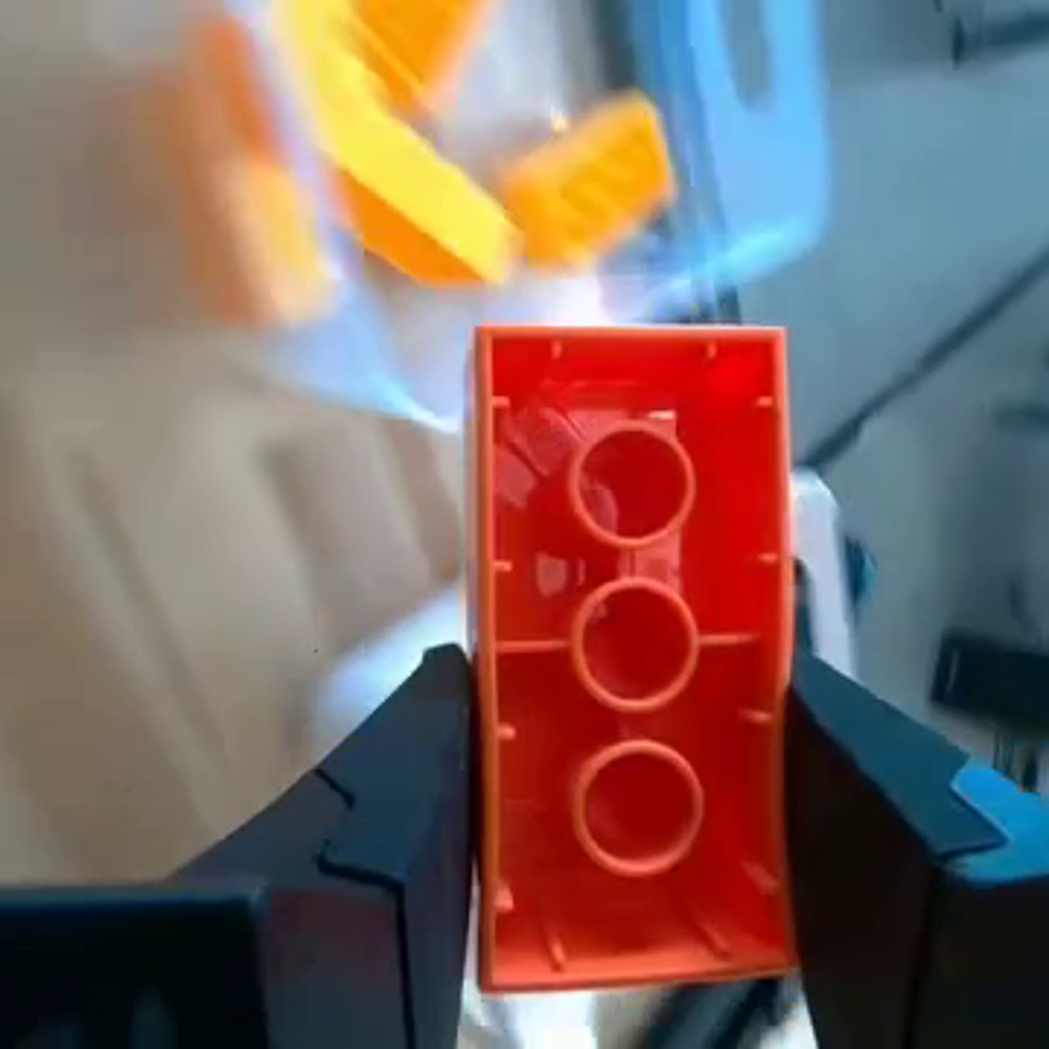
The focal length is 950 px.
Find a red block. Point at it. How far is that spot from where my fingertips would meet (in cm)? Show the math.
Where the fingertips would meet: pixel (610, 688), depth ≈ 10.9 cm
Red block: pixel (630, 418), depth ≈ 9.8 cm
Ahead = object depth - fingertip depth = 9.8 - 10.9 = -1.1 cm
Right of the fingertips ≈ 0.1 cm
Down from the fingertips ≈ -3.0 cm
Straight-line distance = √(ahead² + right² + down²) = √((-1.1)² + 0.1² + (-3.0)²) = 3.2 cm
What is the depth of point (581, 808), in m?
0.087
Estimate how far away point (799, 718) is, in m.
0.086
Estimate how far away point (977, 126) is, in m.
2.457
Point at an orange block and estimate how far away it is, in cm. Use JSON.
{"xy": [592, 185], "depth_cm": 33.5}
